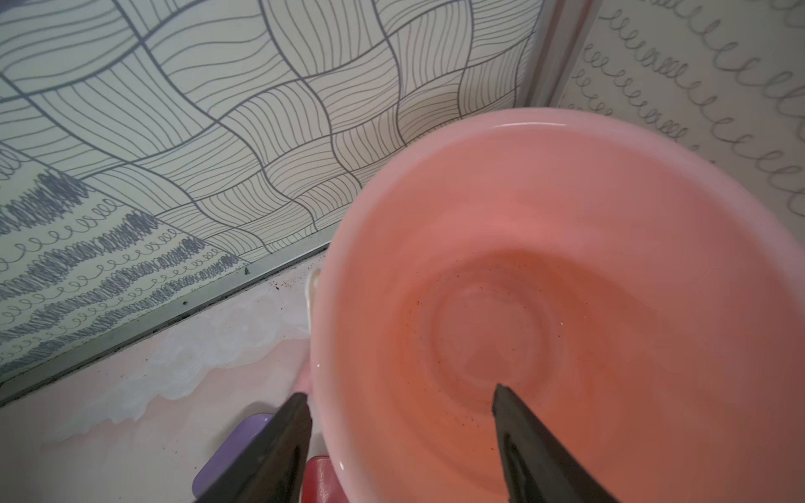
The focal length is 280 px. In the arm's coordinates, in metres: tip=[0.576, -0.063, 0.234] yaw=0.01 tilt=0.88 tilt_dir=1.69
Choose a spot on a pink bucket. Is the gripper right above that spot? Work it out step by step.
Pink bucket: pixel (348, 243)
Going straight down, the gripper lands at: (427, 388)
Gap right in the image ~ -0.032 m
Gap up in the image ~ 0.069 m
Image right, in the arm's axes = (cos(yaw), sin(yaw)) = (cos(0.01), sin(0.01)) = (1.000, 0.010)
Image up, in the arm's axes = (-sin(yaw), cos(yaw)) = (-0.010, 1.000)
Move = gap right * image right + gap up * image up = -0.032 * (1.000, 0.010) + 0.069 * (-0.010, 1.000) = (-0.033, 0.069) m
New position = tip + move = (0.576, -0.063) + (-0.033, 0.069) = (0.543, 0.006) m
Distance to move = sqrt((-0.033)**2 + 0.069**2) = 0.076 m
Lined up (within 0.02 m)? 0.076 >= 0.02, so no
